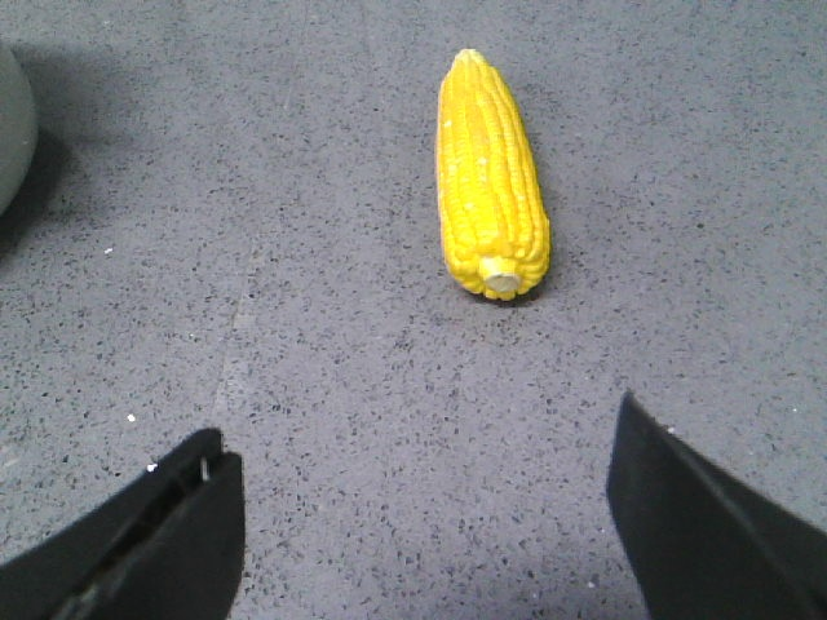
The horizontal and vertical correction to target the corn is 1.3 inches to the right and 0.0 inches up.
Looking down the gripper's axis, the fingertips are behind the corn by 7.0 inches.
